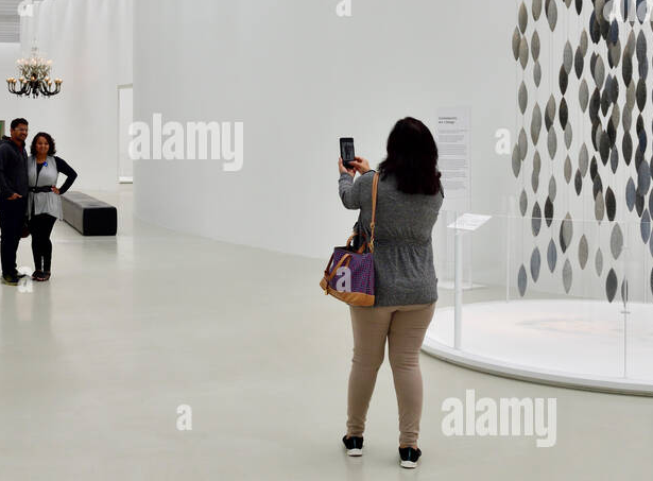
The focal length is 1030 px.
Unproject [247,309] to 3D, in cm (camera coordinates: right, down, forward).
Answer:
(-71, 62, 923)

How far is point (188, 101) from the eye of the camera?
1620 centimetres

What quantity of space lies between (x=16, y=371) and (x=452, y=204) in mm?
5520

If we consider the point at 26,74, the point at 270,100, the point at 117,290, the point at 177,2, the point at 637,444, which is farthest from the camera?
the point at 26,74

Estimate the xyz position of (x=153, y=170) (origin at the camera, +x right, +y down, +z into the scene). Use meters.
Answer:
(-3.11, -1.26, 18.24)

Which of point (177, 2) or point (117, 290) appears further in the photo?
point (177, 2)

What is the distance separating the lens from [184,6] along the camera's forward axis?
16351 millimetres

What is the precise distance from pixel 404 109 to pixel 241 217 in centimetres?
389

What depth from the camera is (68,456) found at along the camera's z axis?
4.83 m

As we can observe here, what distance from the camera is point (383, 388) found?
21.1ft

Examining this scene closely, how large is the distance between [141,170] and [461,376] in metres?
13.3

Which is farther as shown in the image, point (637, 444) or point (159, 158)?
point (159, 158)

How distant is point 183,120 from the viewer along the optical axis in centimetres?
1641

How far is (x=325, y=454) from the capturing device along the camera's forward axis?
505cm

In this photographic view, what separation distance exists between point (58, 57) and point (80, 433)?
2821cm

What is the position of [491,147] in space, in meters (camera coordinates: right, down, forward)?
(1.66, -0.97, 10.83)

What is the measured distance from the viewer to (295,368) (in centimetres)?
694

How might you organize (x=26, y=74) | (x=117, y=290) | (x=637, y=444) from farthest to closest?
1. (x=26, y=74)
2. (x=117, y=290)
3. (x=637, y=444)

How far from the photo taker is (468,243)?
756cm

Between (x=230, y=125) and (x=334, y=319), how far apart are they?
6.57m

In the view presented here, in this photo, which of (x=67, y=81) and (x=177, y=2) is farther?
(x=67, y=81)

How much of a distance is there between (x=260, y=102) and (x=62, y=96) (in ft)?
63.5

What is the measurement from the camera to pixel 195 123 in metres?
15.9
